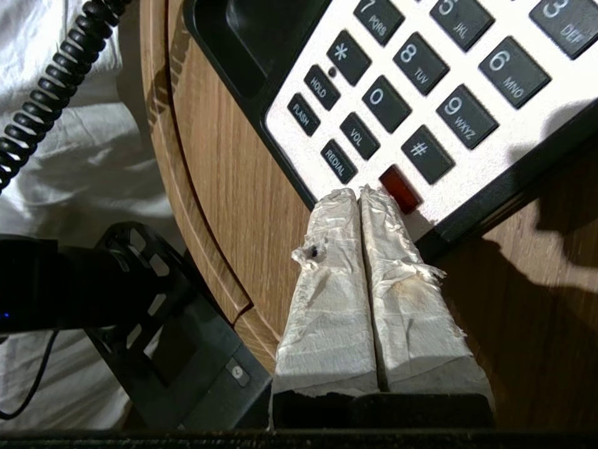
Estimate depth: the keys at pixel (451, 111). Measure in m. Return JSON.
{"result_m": 0.105}
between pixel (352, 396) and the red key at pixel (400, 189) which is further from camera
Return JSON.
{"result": "red key at pixel (400, 189)"}
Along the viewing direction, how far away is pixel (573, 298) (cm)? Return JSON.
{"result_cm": 13.1}
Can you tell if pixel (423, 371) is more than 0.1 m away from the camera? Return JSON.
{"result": false}
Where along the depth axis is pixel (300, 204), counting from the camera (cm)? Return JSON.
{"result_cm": 19.3}
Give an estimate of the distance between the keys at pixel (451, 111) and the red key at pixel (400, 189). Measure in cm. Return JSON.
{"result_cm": 2.7}
